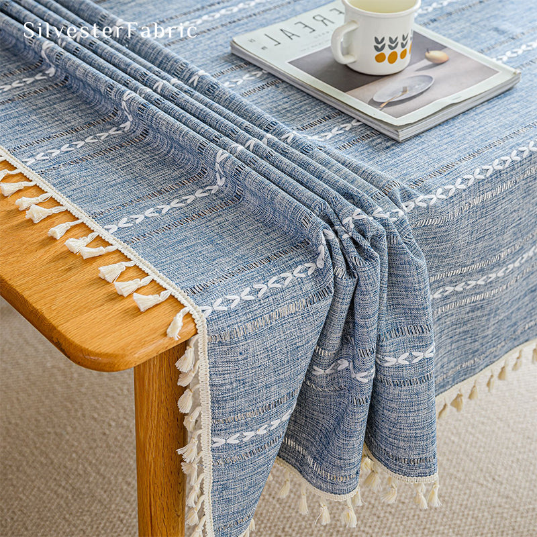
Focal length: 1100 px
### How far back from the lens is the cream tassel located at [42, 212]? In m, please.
around 0.970 meters

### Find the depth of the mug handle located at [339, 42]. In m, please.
around 1.141 meters

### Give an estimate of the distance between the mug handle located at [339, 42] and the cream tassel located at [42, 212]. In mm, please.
around 371 millimeters

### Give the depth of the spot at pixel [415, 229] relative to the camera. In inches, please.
around 39.3 inches

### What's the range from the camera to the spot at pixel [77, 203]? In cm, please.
around 99.3 centimeters

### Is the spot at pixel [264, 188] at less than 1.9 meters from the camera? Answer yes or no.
yes

